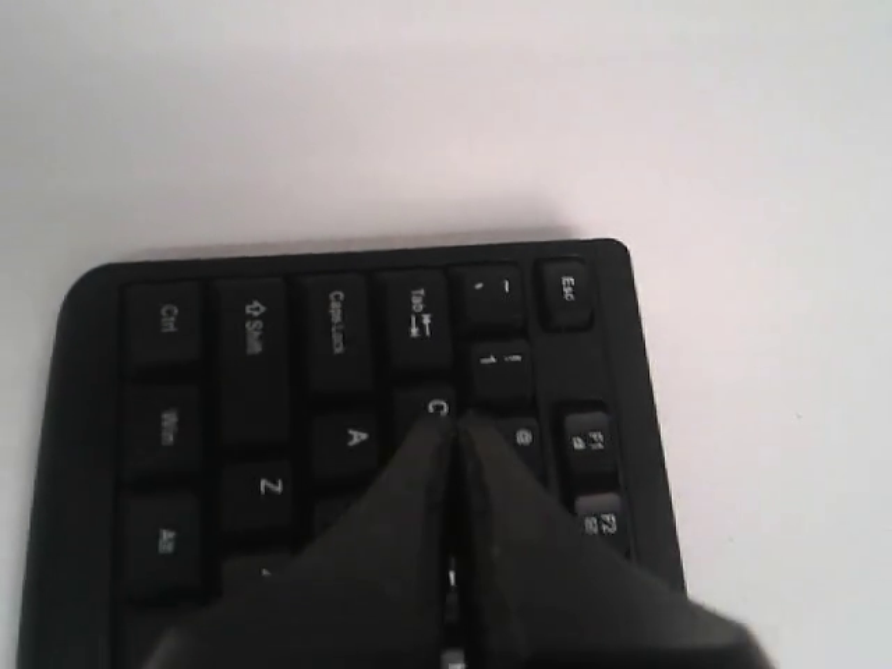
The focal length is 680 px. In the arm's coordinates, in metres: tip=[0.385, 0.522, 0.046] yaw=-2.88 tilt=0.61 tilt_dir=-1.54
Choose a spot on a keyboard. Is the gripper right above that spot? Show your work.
Keyboard: at (230, 397)
Going straight down, the gripper lands at: (411, 490)
Offset right in the image: about -0.043 m
Offset up in the image: about 0.020 m
Image right, in the arm's axes = (cos(yaw), sin(yaw)) = (cos(-2.88), sin(-2.88)) = (-0.966, -0.259)
Image up, in the arm's axes = (-sin(yaw), cos(yaw)) = (0.259, -0.966)
Move = offset right * image right + offset up * image up = -0.043 * (-0.966, -0.259) + 0.020 * (0.259, -0.966) = (0.047, -0.008) m
Goal = tip + move = (0.385, 0.522) + (0.047, -0.008) = (0.432, 0.514) m
Distance to move = sqrt(0.047^2 + (-0.008)^2) = 0.048 m
Lined up (within 0.02 m)? 0.048 >= 0.02, so no
